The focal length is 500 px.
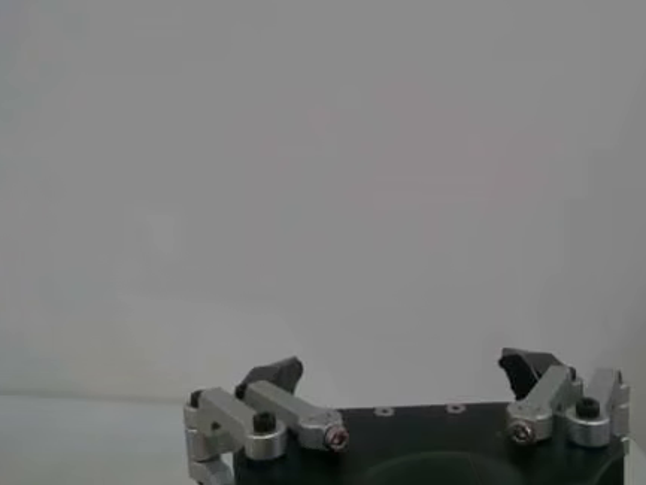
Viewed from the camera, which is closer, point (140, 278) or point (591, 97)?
point (591, 97)

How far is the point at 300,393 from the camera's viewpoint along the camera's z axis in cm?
53.9

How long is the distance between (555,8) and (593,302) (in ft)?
0.940

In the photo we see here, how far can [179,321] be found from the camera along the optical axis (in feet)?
1.773

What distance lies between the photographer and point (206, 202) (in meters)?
0.511

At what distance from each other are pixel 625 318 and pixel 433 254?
0.211 meters

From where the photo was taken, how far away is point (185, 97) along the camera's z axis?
49.5 centimetres

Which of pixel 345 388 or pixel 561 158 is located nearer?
pixel 561 158

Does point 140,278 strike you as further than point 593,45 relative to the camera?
Yes

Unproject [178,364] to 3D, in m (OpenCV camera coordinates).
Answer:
(-0.154, 0.132, 0.550)

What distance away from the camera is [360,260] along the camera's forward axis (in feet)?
1.645

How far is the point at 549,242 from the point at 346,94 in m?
0.246

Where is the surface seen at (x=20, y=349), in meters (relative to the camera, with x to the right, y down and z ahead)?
(-0.325, 0.117, 0.571)

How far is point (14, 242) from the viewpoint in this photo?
1.796ft

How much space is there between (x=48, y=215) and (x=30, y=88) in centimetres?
12.4

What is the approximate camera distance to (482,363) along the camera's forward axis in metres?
0.505

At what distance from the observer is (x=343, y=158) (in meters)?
0.484

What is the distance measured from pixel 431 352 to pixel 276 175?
24.2cm

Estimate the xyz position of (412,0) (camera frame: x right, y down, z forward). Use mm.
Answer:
(83, -222, 448)

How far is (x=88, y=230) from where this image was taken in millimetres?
534

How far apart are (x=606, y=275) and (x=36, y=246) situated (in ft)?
1.922
